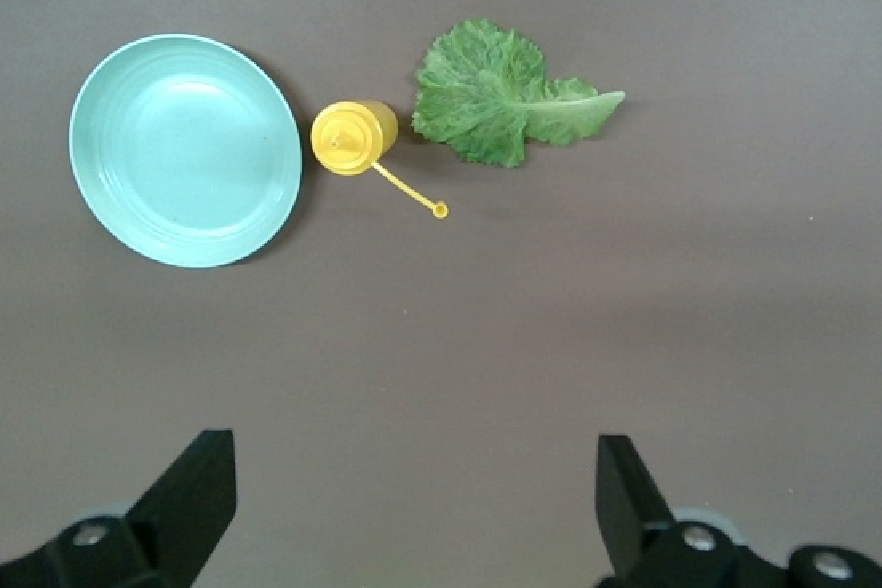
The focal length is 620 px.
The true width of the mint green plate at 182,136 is 8 inches.
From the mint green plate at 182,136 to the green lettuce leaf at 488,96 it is 11 inches.
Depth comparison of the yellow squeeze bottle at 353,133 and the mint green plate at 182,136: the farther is the mint green plate.
